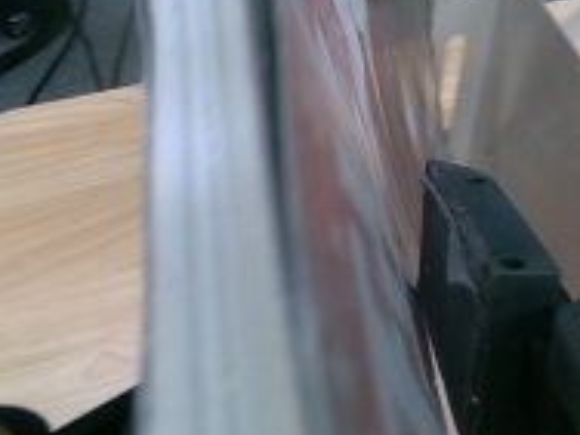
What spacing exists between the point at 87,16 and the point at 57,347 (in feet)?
4.223

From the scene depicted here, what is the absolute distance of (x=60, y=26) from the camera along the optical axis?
1.438 m

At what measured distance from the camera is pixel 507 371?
0.083 meters

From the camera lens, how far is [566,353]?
7.0 cm

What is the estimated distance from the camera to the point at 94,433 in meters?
0.071

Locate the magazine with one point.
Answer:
(273, 180)

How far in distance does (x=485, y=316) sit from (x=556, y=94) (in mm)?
137

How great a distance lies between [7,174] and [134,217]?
84mm

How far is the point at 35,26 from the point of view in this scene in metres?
1.416

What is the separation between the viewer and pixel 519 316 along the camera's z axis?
0.267 feet

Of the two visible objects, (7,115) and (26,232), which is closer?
(26,232)

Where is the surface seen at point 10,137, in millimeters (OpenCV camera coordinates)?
(-164, -47, 395)

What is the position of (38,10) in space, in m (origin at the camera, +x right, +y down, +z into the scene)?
(-0.533, -0.439, 1.411)

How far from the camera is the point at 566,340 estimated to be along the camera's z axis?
0.071 m

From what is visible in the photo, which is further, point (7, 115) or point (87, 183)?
point (7, 115)

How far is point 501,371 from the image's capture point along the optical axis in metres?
0.083

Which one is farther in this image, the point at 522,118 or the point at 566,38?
the point at 522,118
